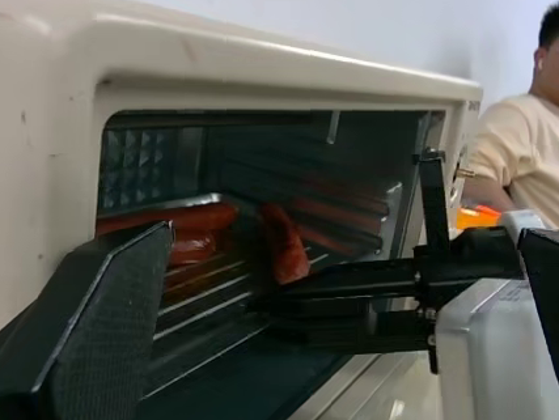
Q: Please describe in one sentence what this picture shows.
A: A black robotic gripper reaches into an open, light-coloured toaster oven containing reddish sausages, while a person is partly visible in the background.
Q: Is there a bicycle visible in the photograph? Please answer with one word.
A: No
Q: Give the 3D distance separating the person located at x=554, y=144 and the surface at x=219, y=46. No need to be exact. Tell me briefly.
A: Straight line: 44 inches.
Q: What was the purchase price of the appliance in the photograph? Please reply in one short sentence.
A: The price of the appliance cannot be determined from the photograph.
Q: How far into the scene is the person located at x=554, y=144, counting from the camera? No need to be exact. Tell me briefly.
A: Roughly 42 inches from the viewpoint.
Q: From where this photo was taken, how far away is the surface at x=84, y=288? No need to be exact. Tell me briefly.
A: It's roughly 3 inches from the lens.
